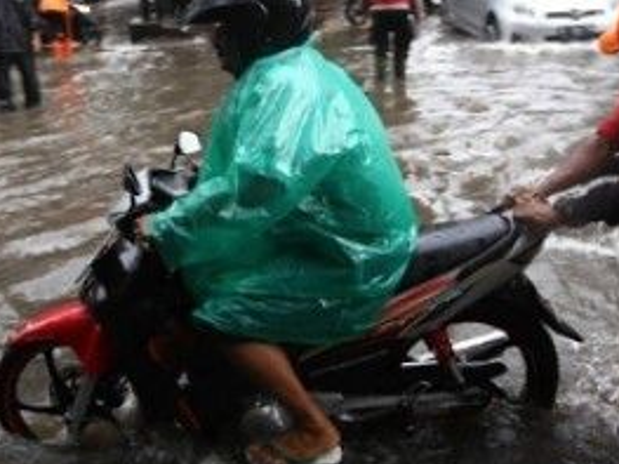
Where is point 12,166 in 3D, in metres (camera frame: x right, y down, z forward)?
(-2.52, -0.56, 7.88)

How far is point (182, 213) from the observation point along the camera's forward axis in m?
2.68

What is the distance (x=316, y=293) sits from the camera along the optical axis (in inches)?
111

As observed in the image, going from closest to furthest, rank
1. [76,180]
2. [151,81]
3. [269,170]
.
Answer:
[269,170], [76,180], [151,81]

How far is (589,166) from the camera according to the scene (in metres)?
3.58

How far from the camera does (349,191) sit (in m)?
2.76

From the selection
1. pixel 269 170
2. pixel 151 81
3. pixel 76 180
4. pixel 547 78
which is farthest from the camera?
pixel 151 81

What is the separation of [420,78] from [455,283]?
307 inches

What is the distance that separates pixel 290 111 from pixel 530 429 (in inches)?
64.0

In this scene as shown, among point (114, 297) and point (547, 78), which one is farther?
point (547, 78)

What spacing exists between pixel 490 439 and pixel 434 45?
10224 mm

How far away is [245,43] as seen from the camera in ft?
9.24

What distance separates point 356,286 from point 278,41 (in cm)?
78

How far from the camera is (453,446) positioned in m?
3.39

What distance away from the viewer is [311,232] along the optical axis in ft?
9.10

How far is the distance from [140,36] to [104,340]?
1347cm

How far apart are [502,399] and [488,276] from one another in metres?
0.82

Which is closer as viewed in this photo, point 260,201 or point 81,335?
point 260,201

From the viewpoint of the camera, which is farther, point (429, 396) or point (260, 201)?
point (429, 396)

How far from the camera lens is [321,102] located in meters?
2.68

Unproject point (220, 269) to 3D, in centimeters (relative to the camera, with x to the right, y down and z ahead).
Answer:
(-27, 11, 284)

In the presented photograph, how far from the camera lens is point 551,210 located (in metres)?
2.97

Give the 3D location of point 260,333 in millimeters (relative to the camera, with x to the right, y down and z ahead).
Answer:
(-151, 306, 2853)
